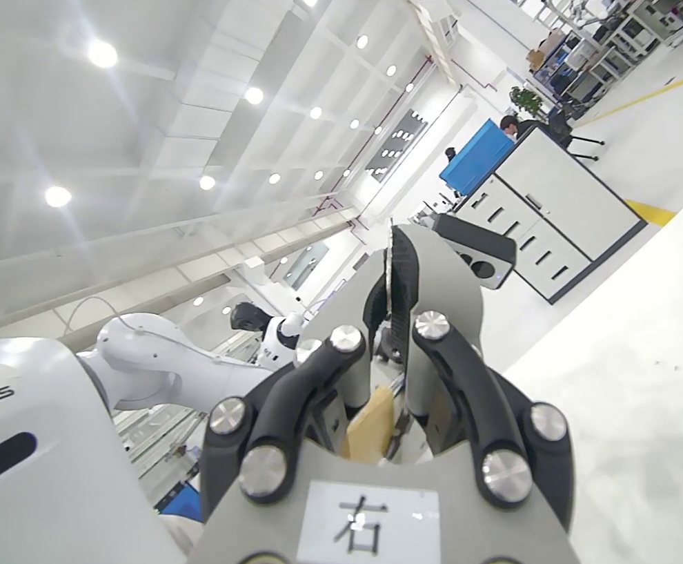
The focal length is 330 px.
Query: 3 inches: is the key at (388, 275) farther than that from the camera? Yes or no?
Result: Yes
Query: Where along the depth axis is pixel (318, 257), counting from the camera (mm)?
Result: 6854 millimetres, roughly.
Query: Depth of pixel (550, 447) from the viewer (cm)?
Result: It's 6.1 centimetres away.
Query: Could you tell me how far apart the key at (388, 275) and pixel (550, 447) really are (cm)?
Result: My estimate is 6.1 centimetres.
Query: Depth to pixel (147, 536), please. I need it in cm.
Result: 36.6 centimetres.
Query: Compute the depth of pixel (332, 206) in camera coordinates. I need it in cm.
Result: Around 711.3 centimetres.
